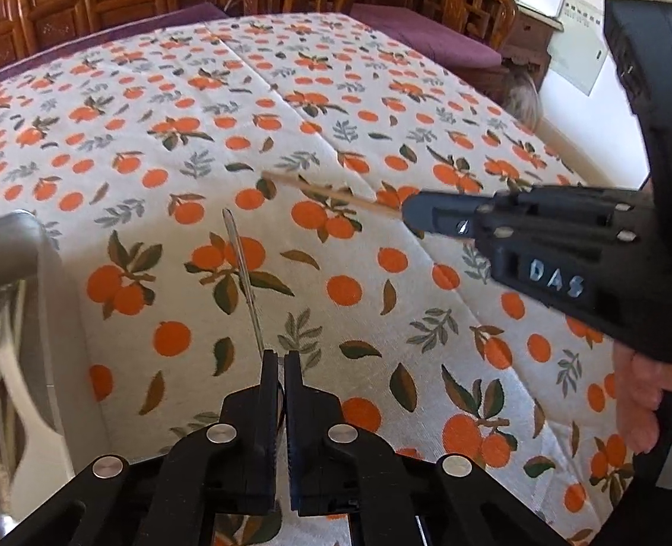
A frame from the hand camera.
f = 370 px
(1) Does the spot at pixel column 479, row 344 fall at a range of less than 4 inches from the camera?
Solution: no
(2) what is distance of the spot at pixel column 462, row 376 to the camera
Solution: Depth: 7.6 inches.
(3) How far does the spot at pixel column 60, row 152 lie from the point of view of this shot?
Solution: Estimated at 9.9 inches.
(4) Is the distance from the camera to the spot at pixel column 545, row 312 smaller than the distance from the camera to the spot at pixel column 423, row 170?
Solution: yes
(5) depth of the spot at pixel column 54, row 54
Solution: Roughly 25.9 inches from the viewpoint.
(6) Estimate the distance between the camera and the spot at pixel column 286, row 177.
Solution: The depth is 10.5 inches.
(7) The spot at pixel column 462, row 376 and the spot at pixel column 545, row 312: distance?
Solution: Around 3.6 inches, point to point.
